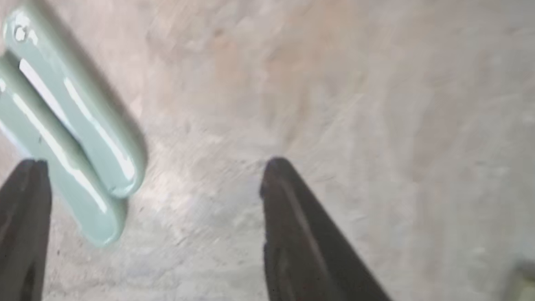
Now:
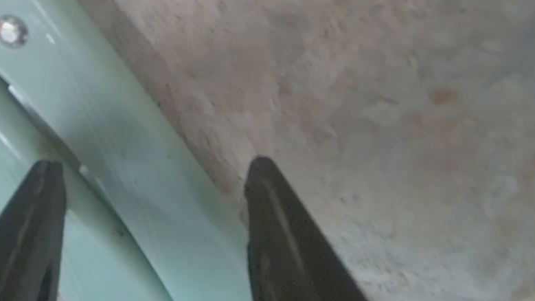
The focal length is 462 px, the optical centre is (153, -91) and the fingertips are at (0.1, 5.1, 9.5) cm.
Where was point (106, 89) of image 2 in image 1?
[64, 66]
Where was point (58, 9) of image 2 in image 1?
[40, 25]
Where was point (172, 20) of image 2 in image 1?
[94, 14]
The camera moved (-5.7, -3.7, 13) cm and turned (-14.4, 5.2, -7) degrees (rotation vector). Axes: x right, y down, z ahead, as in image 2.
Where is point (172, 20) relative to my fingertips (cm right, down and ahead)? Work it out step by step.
In image 1: (94, 14)
Lens distortion: small
Without the rotation = (94, 14) rotated by (14.4, -5.2, 7) degrees = (47, -113)
Parallax in y = -113 - 20 = -133 px
Pixels from centre = -113 - (-91) = -22 px
Depth = (focal length * move down - pixels from centre * move ahead) / parallax = (462 * (-3.7) - (-22) * 13) / (-133) = (-1709.4 - (-286)) / (-133) = -1423.4 / (-133) = 10.7 cm
Right of the camera ~ 0.4 cm
Down from the camera ~ 2.4 cm
From the fingertips = (right, down, depth) - fingertips = (0.4, 2.4, 10.7) - (0.1, 5.1, 9.5) = (0.3, -2.7, 1.2) cm
Would the fingertips close on that exact spot? no
